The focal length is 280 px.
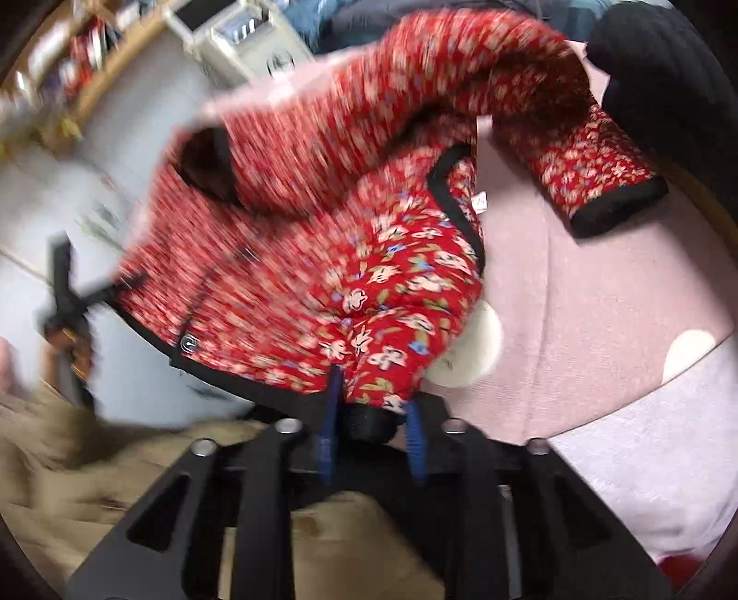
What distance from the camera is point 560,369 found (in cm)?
15.5

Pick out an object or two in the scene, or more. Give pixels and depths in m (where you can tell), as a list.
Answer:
- jacket (350, 276)
- blanket (599, 314): 0.152 m
- screen (240, 36)
- black cuff (618, 207)

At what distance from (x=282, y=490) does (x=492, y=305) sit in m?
0.181

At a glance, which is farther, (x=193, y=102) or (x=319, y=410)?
(x=193, y=102)

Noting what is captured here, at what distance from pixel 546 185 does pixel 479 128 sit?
10.8 centimetres

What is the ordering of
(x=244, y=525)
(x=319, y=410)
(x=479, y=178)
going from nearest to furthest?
(x=244, y=525) → (x=319, y=410) → (x=479, y=178)

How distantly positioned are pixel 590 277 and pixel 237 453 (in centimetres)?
23.2

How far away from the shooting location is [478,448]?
64 millimetres

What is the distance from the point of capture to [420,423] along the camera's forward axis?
0.262 feet

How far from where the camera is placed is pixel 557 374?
0.155 m

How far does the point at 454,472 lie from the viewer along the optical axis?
60mm

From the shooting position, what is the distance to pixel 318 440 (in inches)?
2.84

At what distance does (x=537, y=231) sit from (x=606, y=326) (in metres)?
0.091

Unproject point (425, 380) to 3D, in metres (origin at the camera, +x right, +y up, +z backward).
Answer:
(0.042, -0.058, -0.195)

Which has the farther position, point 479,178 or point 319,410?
point 479,178

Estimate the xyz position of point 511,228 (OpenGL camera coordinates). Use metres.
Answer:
(0.114, 0.056, -0.200)

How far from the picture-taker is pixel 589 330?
153 millimetres

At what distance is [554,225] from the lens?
7.24 inches
